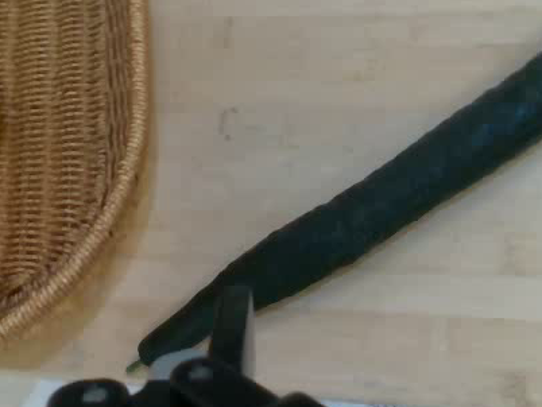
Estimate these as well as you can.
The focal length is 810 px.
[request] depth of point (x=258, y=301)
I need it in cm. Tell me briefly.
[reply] It's roughly 44.2 cm from the lens.
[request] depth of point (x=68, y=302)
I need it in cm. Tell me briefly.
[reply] It's roughly 48.8 cm from the lens.
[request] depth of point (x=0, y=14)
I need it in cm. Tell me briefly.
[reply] It's roughly 56.0 cm from the lens.
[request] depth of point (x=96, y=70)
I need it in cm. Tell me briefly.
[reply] It's roughly 52.8 cm from the lens.
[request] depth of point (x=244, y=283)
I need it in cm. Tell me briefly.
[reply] It's roughly 44.0 cm from the lens.
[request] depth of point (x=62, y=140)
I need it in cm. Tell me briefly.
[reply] It's roughly 51.6 cm from the lens.
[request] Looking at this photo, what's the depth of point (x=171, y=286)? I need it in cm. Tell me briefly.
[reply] The depth is 48.0 cm.
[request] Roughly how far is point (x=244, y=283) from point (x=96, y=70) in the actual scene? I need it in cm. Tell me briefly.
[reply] approx 18.6 cm
